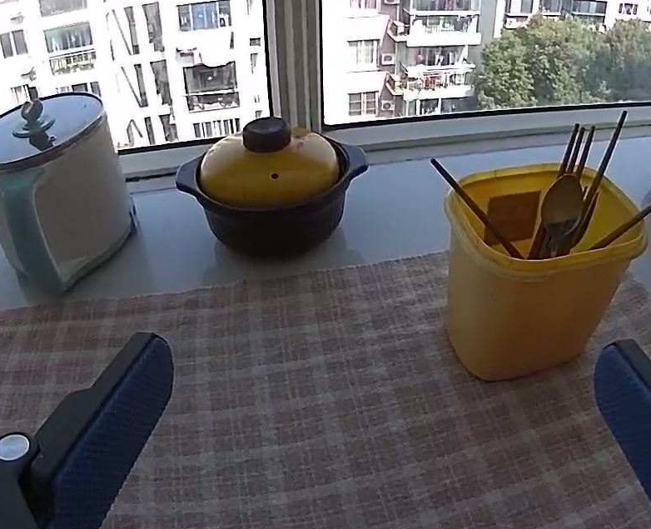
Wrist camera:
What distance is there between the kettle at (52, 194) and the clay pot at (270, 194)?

212 mm

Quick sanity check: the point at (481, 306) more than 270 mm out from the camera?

Yes

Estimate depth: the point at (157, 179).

659 mm

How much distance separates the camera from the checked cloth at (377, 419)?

383 mm

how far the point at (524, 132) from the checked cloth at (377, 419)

523 mm

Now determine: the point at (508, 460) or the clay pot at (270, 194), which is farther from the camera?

The clay pot at (270, 194)

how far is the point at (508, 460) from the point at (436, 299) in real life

177 mm

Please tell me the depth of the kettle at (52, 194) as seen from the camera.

435 mm

